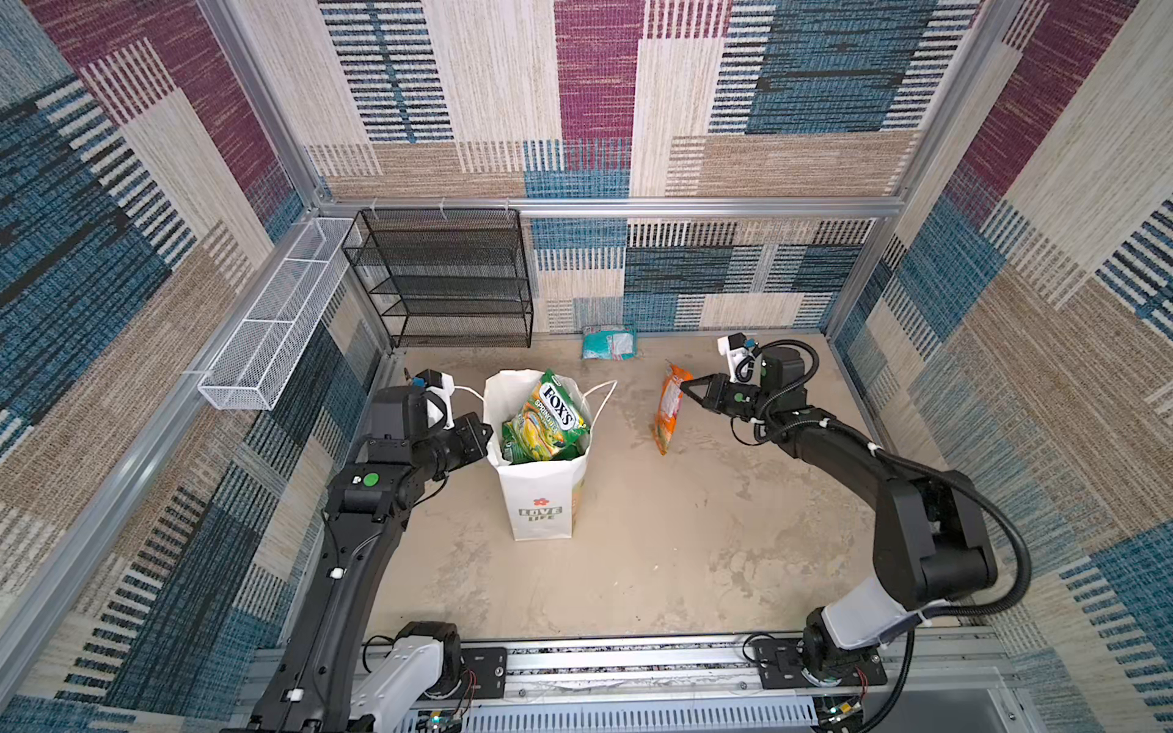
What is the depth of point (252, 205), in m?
0.786
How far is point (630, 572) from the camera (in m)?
0.853
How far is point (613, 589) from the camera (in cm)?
84.0
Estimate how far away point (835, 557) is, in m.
0.871
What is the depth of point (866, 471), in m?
0.542
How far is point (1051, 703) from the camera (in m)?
0.697
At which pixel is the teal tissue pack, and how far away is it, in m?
(595, 344), 1.187 m
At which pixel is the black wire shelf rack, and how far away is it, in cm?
(436, 277), 112.5 cm
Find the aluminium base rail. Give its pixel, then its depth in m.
(980, 689), 0.750 m
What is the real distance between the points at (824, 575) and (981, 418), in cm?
38.5
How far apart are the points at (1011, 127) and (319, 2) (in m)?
1.097
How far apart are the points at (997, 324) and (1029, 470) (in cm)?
23.7
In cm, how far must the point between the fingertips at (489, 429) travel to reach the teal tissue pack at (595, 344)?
50.2
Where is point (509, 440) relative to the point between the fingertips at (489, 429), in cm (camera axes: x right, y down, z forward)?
1.3, 3.2, 11.3
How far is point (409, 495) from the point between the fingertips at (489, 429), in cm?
24.9
